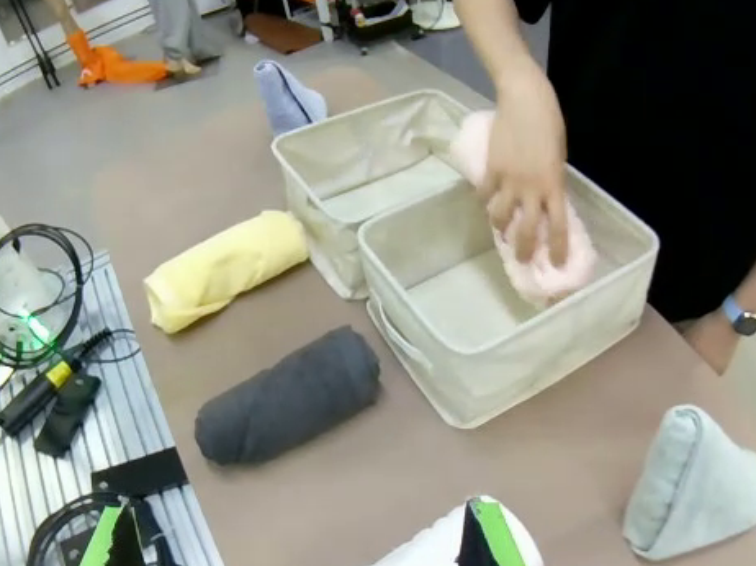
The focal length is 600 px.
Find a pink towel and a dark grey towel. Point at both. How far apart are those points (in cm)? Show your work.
Pink towel: at (544, 283), depth ≈ 59.6 cm
Dark grey towel: at (323, 385), depth ≈ 61.8 cm
Difference across the image ≈ 25.8 cm
Depth difference = 61.8 - 59.6 = 2.2 cm
Distance = sqrt(difference across the image^2 + depth difference^2) = sqrt(25.8^2 + 2.2^2) = 25.9 cm
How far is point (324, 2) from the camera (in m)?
2.875
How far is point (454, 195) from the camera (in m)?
0.680
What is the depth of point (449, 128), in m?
0.849
